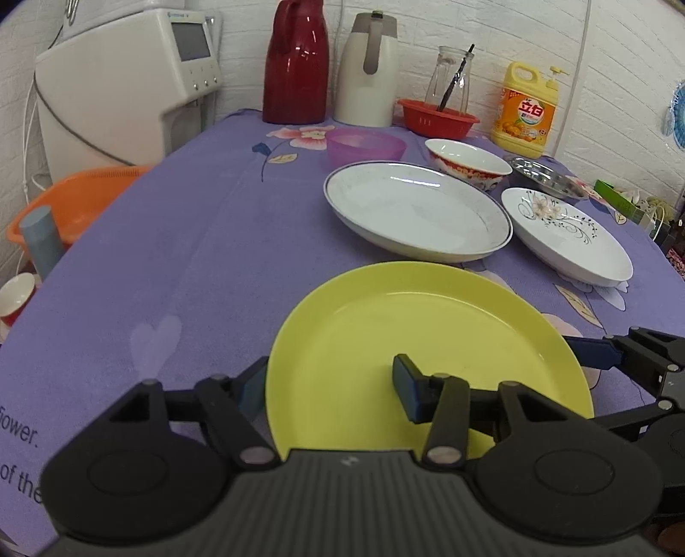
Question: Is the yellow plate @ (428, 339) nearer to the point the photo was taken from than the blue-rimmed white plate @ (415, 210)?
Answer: yep

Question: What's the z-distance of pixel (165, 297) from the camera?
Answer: About 188 millimetres.

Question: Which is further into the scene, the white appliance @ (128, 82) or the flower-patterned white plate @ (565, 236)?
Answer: The white appliance is more distant.

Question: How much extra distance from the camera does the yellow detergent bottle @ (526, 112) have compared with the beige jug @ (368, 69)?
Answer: About 100 millimetres further away.

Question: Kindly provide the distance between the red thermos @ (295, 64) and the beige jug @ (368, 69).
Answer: The distance is about 143 millimetres.

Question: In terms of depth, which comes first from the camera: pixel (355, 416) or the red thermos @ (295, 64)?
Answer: Pixel (355, 416) is closer.

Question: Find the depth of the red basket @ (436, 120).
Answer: I'd say 564 millimetres.

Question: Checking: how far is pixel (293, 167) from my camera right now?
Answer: That's 372 millimetres.

